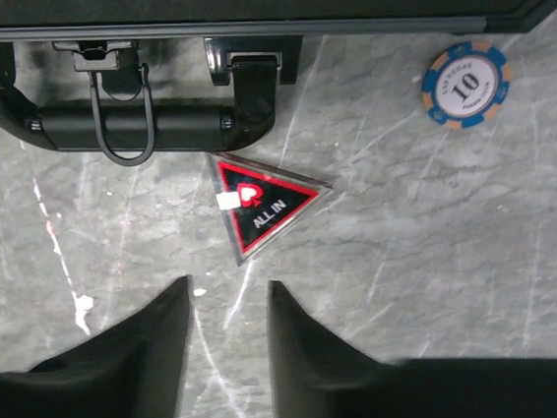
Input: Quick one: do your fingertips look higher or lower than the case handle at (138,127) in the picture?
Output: lower
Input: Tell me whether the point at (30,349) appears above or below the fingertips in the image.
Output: below
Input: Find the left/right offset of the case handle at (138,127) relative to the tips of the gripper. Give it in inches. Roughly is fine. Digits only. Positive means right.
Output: -2
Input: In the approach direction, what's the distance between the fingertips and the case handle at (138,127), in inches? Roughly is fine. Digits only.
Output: 3
